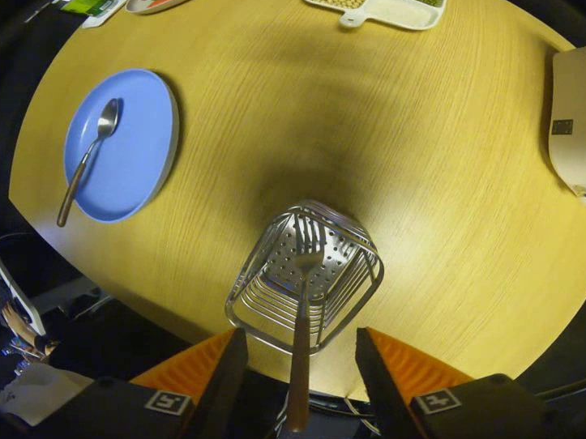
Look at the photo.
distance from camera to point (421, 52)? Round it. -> 0.19 meters
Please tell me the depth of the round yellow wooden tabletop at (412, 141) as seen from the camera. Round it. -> 0.21 meters
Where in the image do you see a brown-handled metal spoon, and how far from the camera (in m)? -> (107, 120), 0.25 meters
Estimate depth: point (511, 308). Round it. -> 0.21 meters
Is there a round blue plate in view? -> yes
